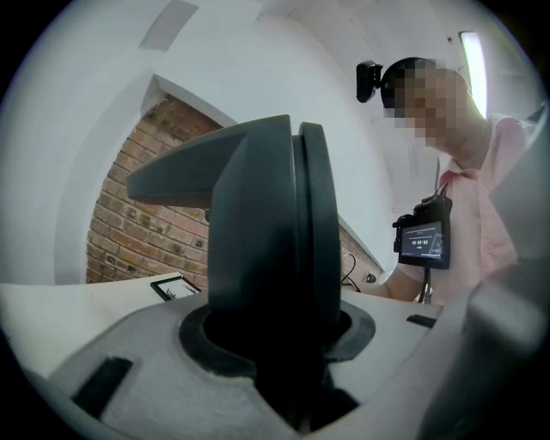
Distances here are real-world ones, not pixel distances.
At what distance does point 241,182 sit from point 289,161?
0.029 metres

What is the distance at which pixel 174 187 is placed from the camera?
87mm

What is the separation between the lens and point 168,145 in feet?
1.373

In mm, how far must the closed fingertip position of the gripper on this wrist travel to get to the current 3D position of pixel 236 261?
62

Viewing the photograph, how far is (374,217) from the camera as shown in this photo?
58.95 inches

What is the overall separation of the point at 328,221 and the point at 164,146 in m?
0.681

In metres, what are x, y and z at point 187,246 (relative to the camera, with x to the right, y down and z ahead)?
(-0.388, 0.127, 0.507)

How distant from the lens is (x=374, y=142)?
4.713ft

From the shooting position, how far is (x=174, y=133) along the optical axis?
0.422m

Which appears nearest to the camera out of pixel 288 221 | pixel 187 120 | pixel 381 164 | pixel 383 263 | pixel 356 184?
pixel 288 221

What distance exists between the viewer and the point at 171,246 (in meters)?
0.466

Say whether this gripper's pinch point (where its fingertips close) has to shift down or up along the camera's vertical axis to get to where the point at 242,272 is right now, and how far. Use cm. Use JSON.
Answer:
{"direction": "up", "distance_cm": 2.5}

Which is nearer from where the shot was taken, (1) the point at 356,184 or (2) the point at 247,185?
(2) the point at 247,185

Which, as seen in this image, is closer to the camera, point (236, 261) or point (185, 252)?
point (236, 261)

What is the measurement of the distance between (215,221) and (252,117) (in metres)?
0.593

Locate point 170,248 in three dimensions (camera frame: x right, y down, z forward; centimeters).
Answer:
(-45.1, 13.5, 46.4)

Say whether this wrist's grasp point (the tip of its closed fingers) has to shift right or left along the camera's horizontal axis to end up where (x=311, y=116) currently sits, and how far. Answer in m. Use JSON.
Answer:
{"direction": "right", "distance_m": 0.219}

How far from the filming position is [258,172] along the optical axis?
0.068 metres

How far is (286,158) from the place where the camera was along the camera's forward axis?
0.222 ft

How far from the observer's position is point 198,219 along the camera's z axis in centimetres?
52.7

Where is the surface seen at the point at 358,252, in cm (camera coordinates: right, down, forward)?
(115.3, 47.3, 156.4)

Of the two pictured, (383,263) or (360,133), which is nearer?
(360,133)

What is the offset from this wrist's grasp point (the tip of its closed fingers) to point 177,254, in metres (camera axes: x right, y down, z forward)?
(-0.438, 0.110, 0.372)

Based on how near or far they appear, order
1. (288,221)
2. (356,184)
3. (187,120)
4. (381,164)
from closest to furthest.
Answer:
1. (288,221)
2. (187,120)
3. (356,184)
4. (381,164)

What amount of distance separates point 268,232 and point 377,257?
2772 millimetres

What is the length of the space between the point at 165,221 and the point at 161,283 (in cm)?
25.2

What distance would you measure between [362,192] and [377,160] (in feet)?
3.067
